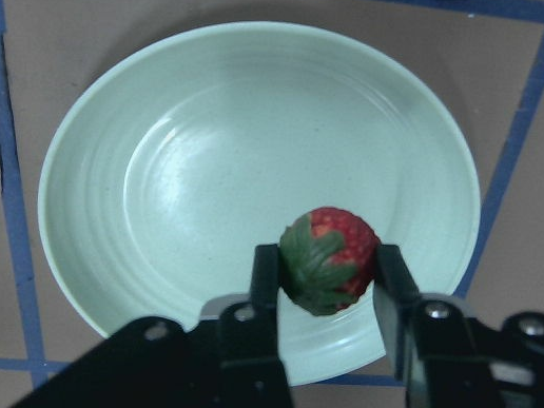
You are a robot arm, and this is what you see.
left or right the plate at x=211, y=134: left
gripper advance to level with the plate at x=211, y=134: 3 in
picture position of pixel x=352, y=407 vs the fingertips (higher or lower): lower
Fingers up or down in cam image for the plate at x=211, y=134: up
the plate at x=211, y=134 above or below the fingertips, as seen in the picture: above
